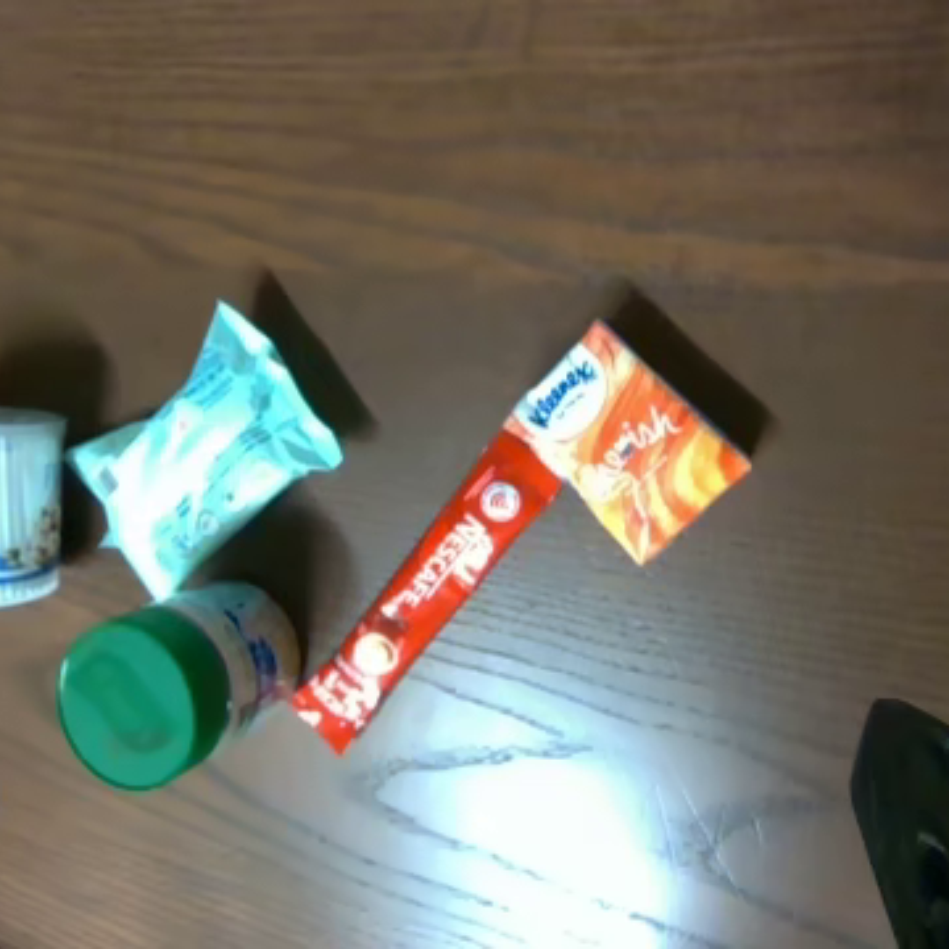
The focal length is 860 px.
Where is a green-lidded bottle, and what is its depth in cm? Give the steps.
Location: (177, 670)
Edge pixels: (72, 742), (281, 609)
Span in the image = √((281 - 72)² + (742 - 609)²) = 248 px
Actual span ≈ 9.7 cm
Distance = focal length × actual span / span in the image = 860 × 9.7 / 248 = 33.6 cm
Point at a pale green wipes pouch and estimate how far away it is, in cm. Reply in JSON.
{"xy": [183, 473], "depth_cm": 36.6}
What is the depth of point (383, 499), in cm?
36.5
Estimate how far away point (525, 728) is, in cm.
34.8
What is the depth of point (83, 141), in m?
0.411
